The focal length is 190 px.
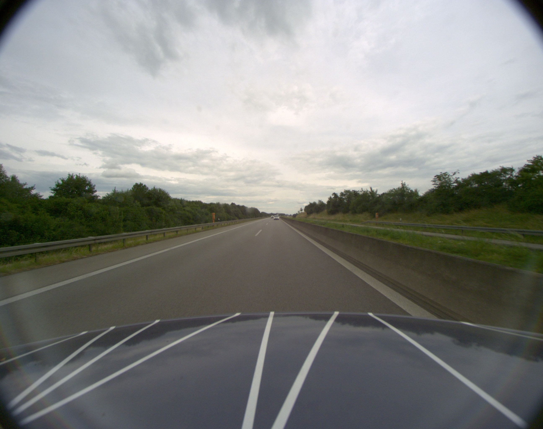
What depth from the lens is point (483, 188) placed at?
2093 cm

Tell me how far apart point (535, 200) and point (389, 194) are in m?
21.1

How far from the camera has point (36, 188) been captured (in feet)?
105

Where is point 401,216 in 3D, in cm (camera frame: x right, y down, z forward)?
(2187, -3, 3236)

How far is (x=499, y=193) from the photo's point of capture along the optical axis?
19861 millimetres

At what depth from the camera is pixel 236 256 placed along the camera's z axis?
7748 millimetres

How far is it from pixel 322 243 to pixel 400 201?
103 feet

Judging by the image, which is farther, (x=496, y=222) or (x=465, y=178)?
(x=465, y=178)

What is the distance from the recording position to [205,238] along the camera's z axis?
14475mm

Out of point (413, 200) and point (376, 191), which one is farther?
point (376, 191)

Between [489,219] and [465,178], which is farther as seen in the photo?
[465,178]

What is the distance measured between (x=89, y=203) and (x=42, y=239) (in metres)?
16.8

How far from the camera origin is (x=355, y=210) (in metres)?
52.5

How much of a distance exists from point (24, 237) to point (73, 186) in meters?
25.3

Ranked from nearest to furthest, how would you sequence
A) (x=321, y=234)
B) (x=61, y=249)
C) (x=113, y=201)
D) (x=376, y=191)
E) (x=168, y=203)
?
(x=61, y=249)
(x=321, y=234)
(x=113, y=201)
(x=376, y=191)
(x=168, y=203)

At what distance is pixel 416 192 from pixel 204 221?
189ft

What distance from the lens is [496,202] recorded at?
794 inches

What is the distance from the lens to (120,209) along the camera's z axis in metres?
36.4

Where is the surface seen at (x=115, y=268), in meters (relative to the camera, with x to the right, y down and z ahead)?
(-5.35, 1.76, 6.48)

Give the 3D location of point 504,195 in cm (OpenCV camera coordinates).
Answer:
(2389, -220, 1962)

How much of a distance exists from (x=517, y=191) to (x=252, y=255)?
84.0 feet

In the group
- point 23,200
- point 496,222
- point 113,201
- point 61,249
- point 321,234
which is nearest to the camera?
point 61,249

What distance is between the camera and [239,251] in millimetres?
8953
